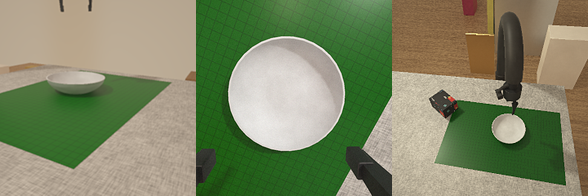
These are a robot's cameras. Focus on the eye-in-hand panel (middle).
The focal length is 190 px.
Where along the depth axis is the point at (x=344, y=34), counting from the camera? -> Roughly 335mm from the viewpoint.
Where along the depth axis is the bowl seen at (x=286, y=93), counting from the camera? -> Roughly 348mm from the viewpoint.
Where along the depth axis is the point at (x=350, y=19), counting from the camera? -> Roughly 330mm from the viewpoint.
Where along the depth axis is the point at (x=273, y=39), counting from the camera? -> Roughly 287mm from the viewpoint.
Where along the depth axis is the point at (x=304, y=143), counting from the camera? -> Roughly 331mm from the viewpoint.
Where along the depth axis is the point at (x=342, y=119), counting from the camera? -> Roughly 367mm from the viewpoint.
